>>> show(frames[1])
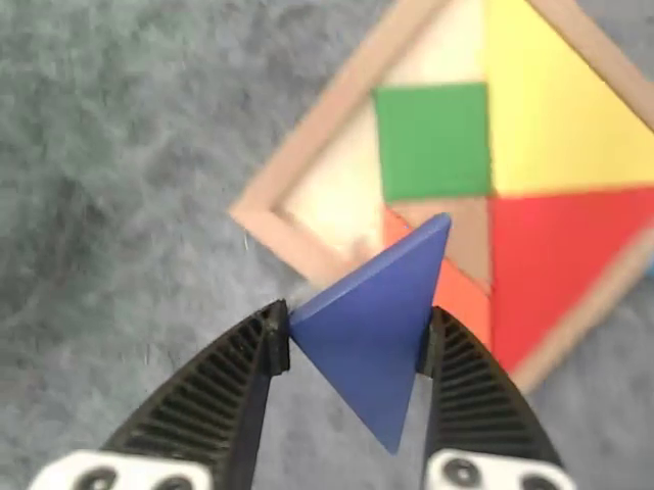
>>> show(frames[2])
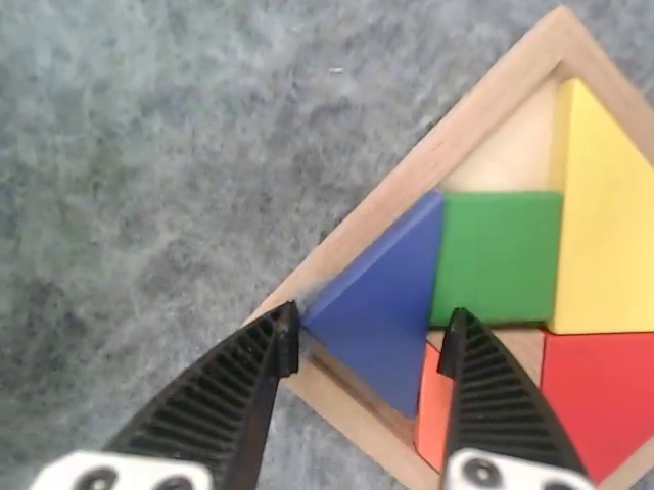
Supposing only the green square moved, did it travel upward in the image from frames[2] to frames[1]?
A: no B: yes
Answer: B: yes
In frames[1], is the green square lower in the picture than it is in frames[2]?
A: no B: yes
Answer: A: no
